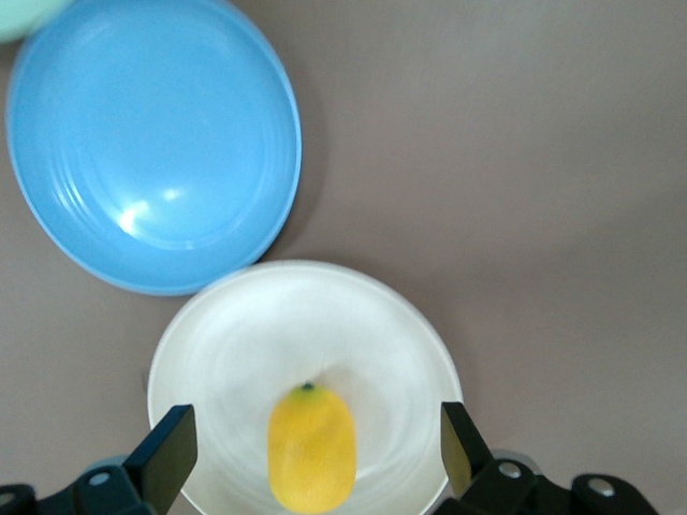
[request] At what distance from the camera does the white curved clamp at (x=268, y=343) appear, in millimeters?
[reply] Not in view.
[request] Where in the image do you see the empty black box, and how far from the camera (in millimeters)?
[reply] Empty black box not visible.
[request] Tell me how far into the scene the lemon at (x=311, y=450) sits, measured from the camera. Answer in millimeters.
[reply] 252 mm.
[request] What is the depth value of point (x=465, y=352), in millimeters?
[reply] 302 mm.
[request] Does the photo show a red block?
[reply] No.
